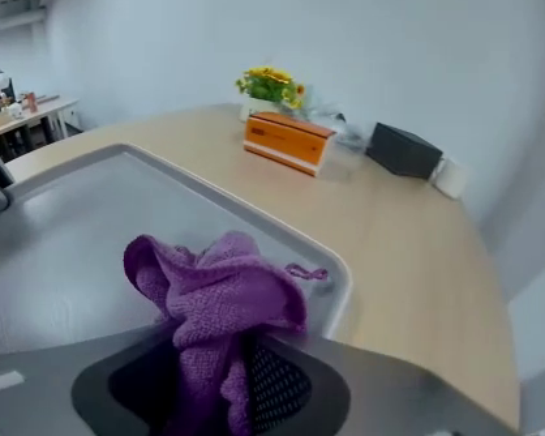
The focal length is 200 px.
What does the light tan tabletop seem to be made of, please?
It seems to be made of wood or a wood-look laminate.
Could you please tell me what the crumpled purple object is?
It is a purple cloth, perhaps a small towel.
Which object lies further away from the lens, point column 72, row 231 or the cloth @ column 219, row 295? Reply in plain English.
Point column 72, row 231.
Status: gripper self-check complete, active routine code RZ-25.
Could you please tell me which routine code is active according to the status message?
The active routine code is RZ-25.
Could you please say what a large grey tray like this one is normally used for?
Holding or carrying items
